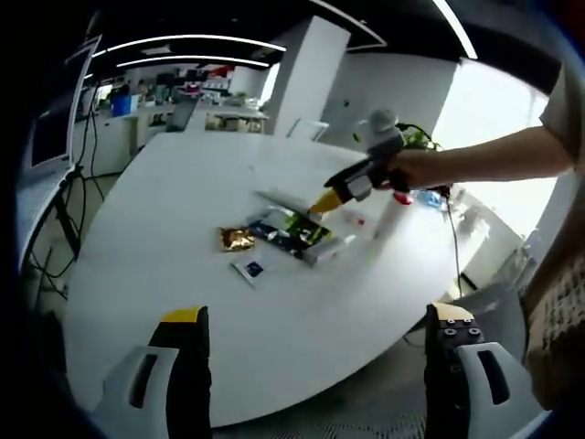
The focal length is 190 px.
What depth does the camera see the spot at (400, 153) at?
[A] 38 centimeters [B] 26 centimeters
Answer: [B]
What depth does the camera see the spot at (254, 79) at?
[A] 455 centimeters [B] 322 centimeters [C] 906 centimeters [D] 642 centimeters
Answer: [A]
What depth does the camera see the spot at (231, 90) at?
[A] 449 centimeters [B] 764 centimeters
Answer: [A]
